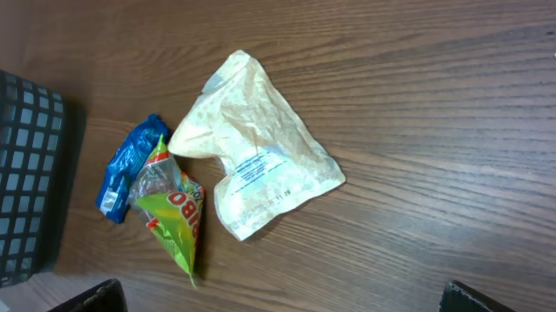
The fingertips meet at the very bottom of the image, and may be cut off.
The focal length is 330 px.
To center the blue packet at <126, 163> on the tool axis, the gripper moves 0.22 m left and 0.10 m down.
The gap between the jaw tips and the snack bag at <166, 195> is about 0.32 m.
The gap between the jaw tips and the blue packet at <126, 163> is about 0.42 m.
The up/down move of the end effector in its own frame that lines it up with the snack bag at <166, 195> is 0.11 m down.
